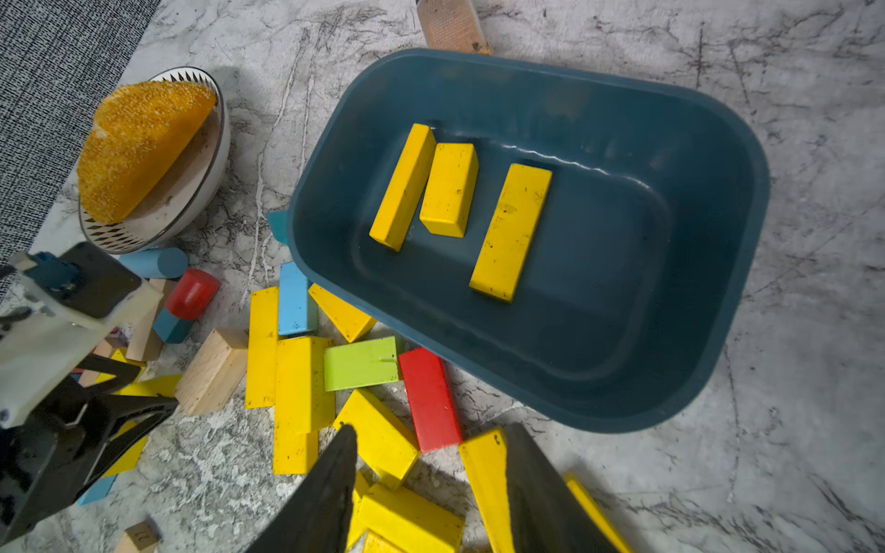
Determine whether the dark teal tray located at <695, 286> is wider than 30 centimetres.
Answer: nope
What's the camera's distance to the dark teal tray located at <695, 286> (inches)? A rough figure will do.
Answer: 6 inches
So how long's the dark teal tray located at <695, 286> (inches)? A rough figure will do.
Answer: 10 inches
